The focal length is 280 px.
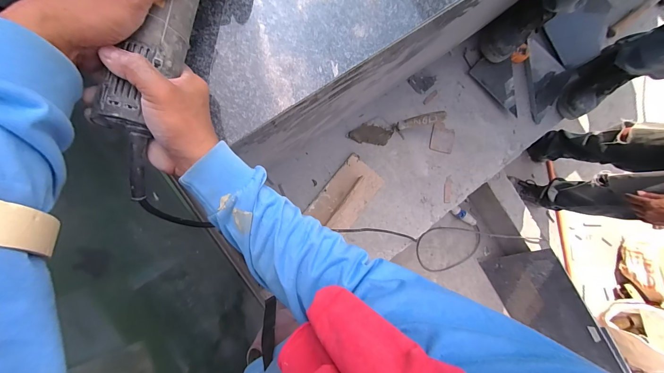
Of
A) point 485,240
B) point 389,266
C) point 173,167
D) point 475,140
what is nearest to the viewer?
point 173,167

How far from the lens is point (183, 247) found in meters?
0.72

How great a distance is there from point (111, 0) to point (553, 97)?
1186mm

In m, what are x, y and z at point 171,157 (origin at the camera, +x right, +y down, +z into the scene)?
(-0.149, -0.026, 0.263)

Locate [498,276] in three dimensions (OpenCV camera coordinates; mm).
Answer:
(906, 488, 1540)

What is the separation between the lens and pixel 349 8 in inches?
14.23

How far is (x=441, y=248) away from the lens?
1.50 meters

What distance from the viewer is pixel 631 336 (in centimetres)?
148.3

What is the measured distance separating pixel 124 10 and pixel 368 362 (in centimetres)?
31.9

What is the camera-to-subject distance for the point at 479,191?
4.644 feet

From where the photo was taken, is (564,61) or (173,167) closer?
(173,167)

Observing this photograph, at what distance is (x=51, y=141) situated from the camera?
7.66 inches

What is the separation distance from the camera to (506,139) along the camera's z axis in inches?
36.46

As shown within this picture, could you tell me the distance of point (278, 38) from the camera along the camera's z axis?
0.34m

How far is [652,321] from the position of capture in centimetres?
158.8

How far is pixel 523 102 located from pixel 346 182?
650 mm

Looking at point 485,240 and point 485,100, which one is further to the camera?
point 485,240

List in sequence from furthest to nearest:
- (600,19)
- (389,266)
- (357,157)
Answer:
(600,19) > (357,157) > (389,266)

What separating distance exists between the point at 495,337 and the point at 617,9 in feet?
5.28

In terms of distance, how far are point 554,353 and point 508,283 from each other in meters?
1.59

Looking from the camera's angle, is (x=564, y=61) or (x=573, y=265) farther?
(x=573, y=265)

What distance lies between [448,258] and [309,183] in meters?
1.06

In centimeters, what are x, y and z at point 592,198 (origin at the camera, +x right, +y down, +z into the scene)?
(106.5, 4.7, 115.8)
